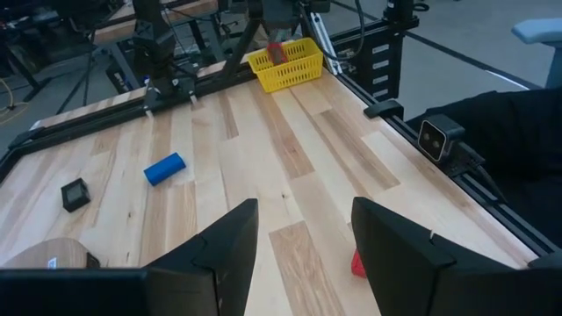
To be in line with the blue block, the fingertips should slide 205 mm left.
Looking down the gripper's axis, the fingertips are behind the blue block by 336 mm.
